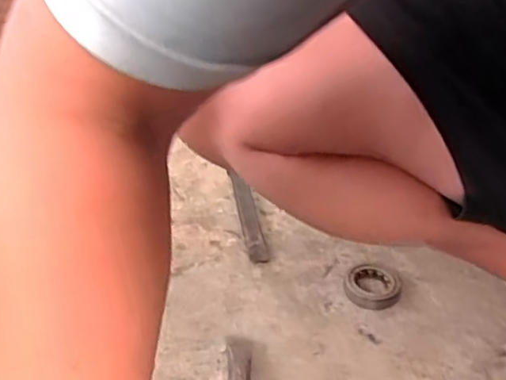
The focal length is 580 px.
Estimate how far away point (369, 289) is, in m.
0.755
